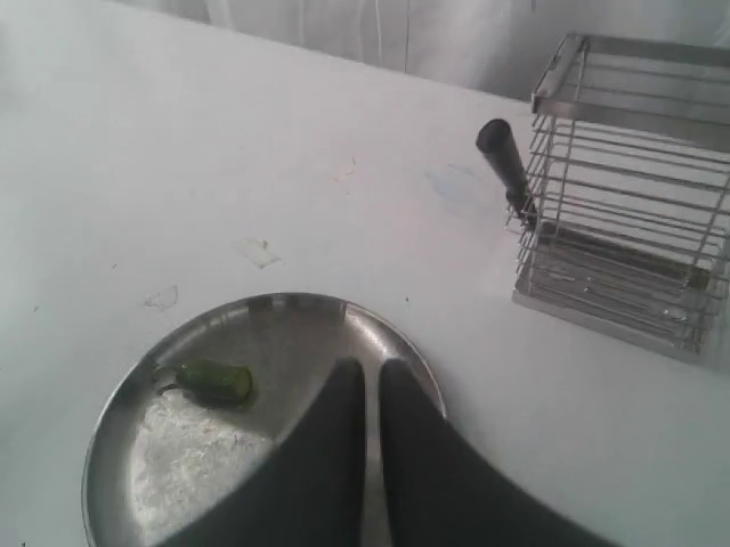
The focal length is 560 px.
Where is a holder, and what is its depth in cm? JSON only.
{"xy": [639, 193], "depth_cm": 62.7}
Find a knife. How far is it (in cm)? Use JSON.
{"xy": [507, 165], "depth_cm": 38.4}
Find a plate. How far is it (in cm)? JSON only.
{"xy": [127, 424], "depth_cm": 43.2}
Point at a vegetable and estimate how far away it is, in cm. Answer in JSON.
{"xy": [213, 383], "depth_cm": 45.0}
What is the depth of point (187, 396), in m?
0.454
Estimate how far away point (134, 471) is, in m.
0.408
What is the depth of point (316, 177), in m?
0.679
